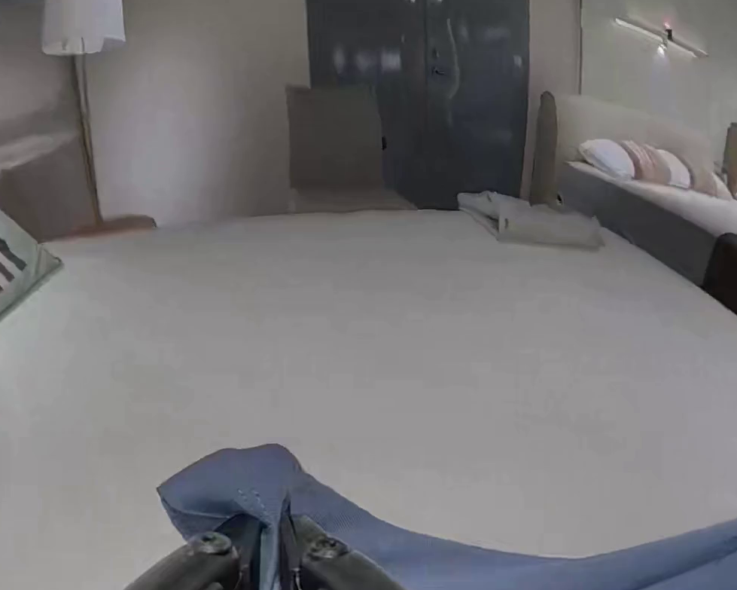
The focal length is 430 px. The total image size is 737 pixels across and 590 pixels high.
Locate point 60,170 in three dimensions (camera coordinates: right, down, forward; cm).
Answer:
(-150.9, -68.3, 172.7)

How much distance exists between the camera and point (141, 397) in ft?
1.406

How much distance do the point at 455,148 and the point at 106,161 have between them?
2.170 metres

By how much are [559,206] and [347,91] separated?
173.0cm

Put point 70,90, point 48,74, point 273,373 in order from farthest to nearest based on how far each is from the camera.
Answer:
point 70,90
point 48,74
point 273,373

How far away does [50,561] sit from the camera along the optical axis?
9.08 inches

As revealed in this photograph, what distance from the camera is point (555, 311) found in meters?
0.669

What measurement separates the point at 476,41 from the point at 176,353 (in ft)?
9.011

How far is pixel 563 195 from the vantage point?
266.9 centimetres

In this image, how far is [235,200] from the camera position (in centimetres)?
246.3

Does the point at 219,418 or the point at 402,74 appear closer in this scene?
the point at 219,418

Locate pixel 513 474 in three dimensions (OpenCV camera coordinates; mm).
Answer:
(142, 162, 369)

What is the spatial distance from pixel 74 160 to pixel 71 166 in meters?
0.062

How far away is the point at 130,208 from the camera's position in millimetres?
2276

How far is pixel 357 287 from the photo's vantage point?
2.314 ft

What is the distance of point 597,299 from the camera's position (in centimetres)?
72.3

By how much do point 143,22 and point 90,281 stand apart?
2051 millimetres

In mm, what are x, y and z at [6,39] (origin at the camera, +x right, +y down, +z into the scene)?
(-1484, -1209, 1197)

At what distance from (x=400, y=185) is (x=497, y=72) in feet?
3.375

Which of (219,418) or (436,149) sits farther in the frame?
(436,149)

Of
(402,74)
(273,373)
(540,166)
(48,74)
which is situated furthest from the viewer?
(540,166)

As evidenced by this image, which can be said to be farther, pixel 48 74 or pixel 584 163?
pixel 584 163

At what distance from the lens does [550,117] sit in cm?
260.5
